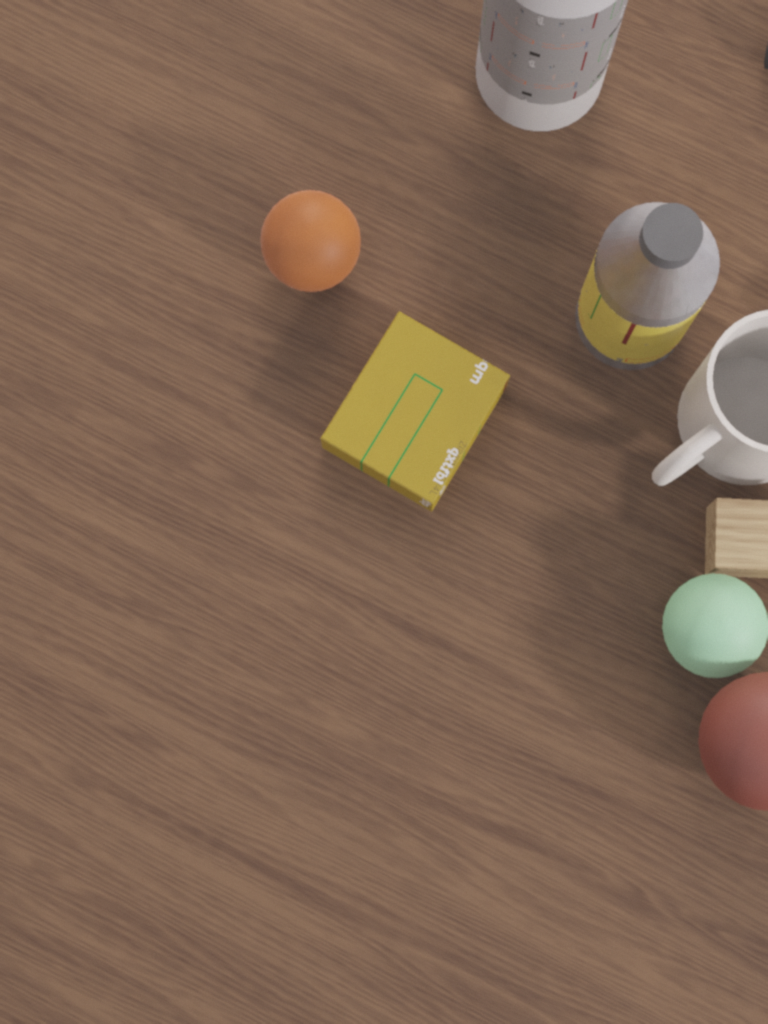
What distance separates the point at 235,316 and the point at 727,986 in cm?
46.5

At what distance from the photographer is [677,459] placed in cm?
92.3

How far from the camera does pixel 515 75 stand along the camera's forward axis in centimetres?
96.7

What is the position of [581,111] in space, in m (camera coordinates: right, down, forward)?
(0.116, -0.234, 1.024)

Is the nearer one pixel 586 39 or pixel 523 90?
pixel 586 39

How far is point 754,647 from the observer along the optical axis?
3.072 ft

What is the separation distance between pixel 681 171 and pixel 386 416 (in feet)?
0.765

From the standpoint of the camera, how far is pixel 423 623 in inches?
38.78

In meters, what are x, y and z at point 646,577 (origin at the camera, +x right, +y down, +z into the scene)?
(0.148, 0.037, 0.989)

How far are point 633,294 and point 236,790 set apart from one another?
34.6cm

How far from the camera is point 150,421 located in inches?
39.53

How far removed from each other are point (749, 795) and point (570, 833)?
106 millimetres

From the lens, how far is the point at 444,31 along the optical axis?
41.07 inches

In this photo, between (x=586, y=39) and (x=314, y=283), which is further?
(x=314, y=283)

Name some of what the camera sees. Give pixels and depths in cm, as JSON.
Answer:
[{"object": "ball", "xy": [715, 625], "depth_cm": 92.8}]

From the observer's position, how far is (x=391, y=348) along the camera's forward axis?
3.225 ft

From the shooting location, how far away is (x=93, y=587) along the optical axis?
0.988 meters
